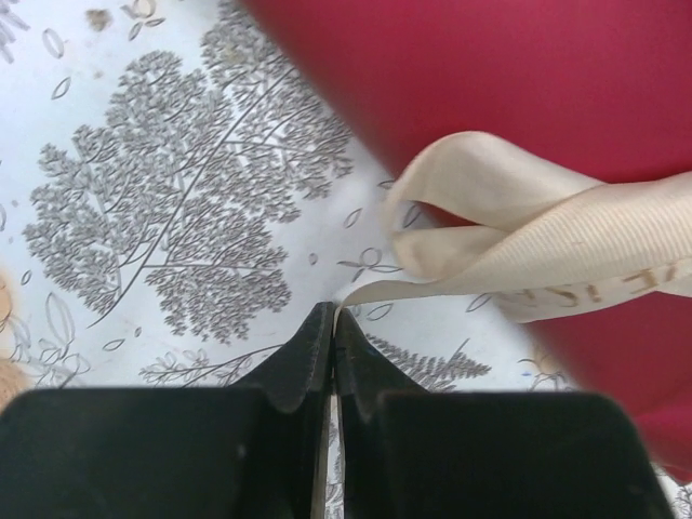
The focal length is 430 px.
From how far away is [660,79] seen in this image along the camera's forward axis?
105 mm

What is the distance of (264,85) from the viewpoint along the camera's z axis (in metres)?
0.126

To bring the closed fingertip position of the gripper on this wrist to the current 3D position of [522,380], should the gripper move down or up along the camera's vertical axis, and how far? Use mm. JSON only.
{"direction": "down", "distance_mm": 26}

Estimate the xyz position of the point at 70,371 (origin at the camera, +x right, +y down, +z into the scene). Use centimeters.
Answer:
(-10.1, 4.1, 16.0)

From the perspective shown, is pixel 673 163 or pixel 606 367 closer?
pixel 673 163

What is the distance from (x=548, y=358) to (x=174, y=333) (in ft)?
0.455

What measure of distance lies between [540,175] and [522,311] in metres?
0.041

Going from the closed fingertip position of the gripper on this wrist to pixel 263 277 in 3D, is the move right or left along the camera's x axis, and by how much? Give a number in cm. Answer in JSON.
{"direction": "left", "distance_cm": 2.4}

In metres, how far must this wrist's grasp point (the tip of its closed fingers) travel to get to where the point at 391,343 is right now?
0.025

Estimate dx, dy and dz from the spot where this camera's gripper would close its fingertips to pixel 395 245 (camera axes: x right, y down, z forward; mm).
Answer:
(20, -24, -11)

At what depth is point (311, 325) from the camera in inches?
4.68

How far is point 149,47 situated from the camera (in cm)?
12.3

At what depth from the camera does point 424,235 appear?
0.129m

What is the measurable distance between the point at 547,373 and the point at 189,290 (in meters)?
0.136

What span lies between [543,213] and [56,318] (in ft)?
0.537

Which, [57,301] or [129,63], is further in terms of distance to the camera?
[57,301]

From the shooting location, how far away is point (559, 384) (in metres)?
0.162

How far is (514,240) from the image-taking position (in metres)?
0.106

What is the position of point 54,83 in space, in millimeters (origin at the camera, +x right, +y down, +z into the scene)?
(-85, -54, 126)

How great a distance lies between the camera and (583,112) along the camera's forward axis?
0.362 feet

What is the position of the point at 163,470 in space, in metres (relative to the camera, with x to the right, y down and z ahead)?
(-0.012, 0.015, 0.030)

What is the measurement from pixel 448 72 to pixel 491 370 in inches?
4.19

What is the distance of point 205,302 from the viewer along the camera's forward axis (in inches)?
5.90
